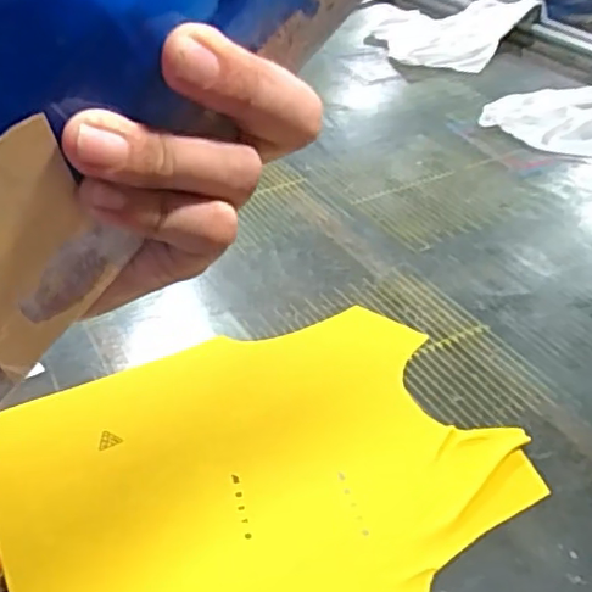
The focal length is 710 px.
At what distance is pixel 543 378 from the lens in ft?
2.422

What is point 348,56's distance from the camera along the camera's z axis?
1.507 meters

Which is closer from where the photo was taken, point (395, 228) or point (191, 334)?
point (191, 334)

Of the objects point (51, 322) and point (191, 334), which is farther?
point (191, 334)

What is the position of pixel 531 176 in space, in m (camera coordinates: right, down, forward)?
(0.330, -0.164, 1.086)

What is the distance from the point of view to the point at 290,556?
1.845ft

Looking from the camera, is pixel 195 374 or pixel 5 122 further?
pixel 195 374

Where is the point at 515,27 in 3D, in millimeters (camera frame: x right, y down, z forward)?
(417, -509, 1514)

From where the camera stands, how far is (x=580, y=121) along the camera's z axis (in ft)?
3.925

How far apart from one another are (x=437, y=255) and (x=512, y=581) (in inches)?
18.16

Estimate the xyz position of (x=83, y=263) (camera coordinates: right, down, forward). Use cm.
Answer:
(-6.6, -1.0, 21.8)

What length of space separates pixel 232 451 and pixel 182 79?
49.8 centimetres

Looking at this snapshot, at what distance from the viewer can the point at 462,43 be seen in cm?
148.5

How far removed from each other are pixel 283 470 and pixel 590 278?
458 millimetres

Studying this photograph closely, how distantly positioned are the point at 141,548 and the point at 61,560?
0.222 ft

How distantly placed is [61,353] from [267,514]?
1.054 ft

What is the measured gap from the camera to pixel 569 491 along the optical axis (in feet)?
2.036

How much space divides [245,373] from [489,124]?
2.252ft

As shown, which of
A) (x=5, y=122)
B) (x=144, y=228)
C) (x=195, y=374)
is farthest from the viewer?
(x=195, y=374)

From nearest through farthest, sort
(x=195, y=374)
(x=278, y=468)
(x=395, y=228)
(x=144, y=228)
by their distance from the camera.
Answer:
1. (x=144, y=228)
2. (x=278, y=468)
3. (x=195, y=374)
4. (x=395, y=228)

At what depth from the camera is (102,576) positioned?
549mm

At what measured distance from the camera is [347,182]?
3.512 feet

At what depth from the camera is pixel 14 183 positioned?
186 mm
